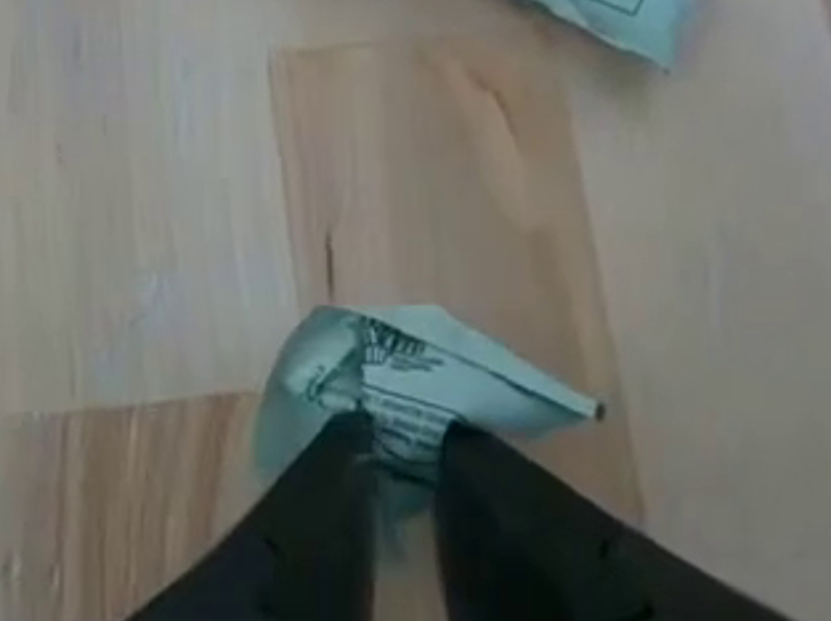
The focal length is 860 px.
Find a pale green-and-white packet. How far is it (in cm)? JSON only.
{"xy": [391, 362], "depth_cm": 10.8}
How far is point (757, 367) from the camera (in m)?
0.121
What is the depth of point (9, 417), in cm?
11.4
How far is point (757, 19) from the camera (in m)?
0.130
